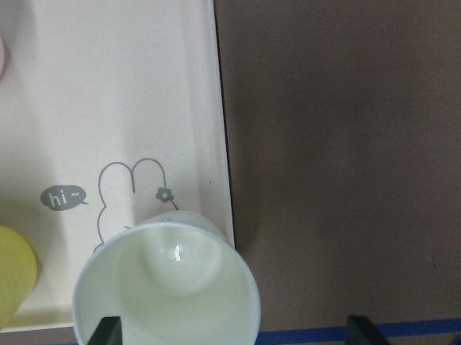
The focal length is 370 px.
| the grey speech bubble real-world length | 2.9 cm. |
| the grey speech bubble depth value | 22.9 cm. |
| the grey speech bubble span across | 1.6 cm. |
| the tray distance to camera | 22.0 cm. |
